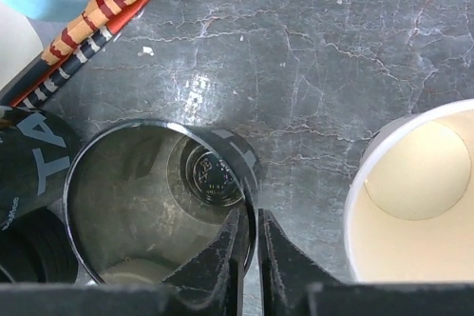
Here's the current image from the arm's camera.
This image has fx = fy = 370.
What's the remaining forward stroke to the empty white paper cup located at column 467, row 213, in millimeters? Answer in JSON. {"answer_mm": 30}
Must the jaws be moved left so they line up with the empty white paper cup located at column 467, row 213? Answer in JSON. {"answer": false}
